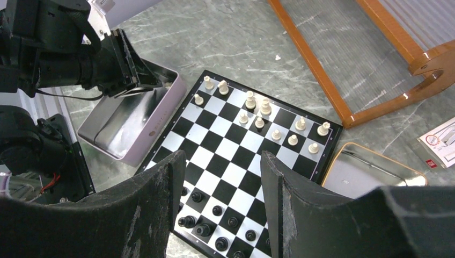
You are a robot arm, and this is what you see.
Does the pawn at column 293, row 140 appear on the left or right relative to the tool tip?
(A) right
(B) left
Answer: A
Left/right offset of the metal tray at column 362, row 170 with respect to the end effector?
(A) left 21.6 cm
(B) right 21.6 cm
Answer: B
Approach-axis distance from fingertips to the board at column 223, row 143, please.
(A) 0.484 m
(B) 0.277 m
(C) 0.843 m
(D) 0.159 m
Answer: D
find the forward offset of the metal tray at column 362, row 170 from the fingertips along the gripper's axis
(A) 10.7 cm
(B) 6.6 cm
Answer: A
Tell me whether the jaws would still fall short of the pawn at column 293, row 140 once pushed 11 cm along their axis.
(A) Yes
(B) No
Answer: A
